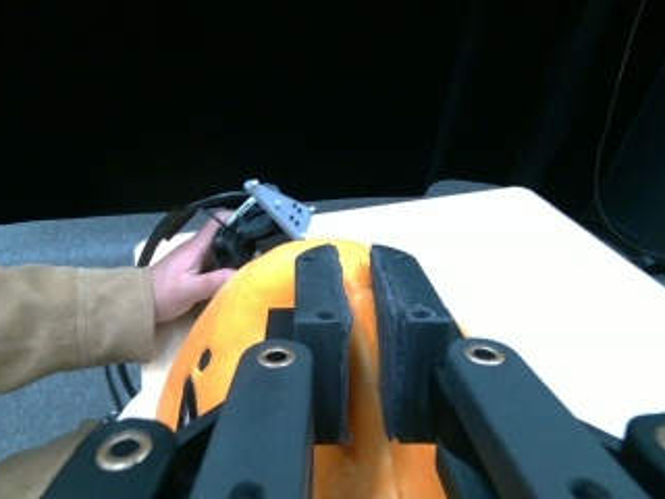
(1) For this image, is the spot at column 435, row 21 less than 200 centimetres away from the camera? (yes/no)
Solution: yes
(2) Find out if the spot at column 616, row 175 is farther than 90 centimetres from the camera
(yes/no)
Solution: yes
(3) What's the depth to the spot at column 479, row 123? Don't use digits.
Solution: one hundred sixty-two centimetres
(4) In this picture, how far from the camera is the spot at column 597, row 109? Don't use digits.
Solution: one hundred fifty-one centimetres
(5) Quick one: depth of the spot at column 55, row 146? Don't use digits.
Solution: one hundred eighteen centimetres
